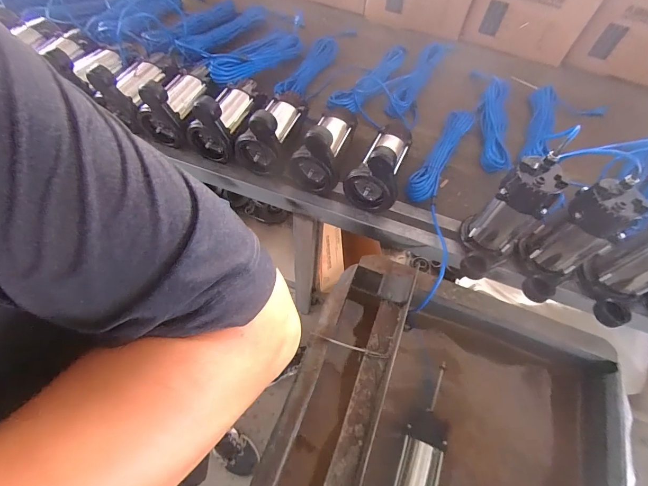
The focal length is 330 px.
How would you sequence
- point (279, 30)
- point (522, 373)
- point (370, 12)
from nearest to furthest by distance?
point (522, 373)
point (279, 30)
point (370, 12)

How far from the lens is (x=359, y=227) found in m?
0.80

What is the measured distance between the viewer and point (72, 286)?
14.7 cm

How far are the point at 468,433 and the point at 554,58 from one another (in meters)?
1.18

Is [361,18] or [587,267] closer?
[587,267]

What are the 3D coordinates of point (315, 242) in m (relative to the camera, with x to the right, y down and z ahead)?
(-0.022, -0.001, 0.926)

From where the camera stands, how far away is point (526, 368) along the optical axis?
30.84 inches

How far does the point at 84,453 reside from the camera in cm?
13.1

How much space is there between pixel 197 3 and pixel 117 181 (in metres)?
1.29

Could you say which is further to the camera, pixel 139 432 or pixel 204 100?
pixel 204 100

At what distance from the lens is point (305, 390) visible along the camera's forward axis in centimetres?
59.3

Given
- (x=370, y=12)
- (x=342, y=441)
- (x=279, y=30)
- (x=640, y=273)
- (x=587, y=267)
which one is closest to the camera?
(x=342, y=441)

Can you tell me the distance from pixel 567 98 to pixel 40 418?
4.724 ft

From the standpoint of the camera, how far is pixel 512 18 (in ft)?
3.41

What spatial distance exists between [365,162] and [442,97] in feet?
1.60

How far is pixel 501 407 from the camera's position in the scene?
73.0 cm

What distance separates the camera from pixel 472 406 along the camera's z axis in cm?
73.2

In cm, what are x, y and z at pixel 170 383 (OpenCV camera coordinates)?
(-6.8, 6.2, 14.7)

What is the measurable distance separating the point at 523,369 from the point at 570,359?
0.381 ft

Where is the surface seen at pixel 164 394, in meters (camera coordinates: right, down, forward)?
(-0.069, 0.066, 0.146)

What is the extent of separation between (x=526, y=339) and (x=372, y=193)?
1.492 ft

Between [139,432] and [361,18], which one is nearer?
[139,432]

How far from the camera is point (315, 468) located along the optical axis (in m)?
0.71
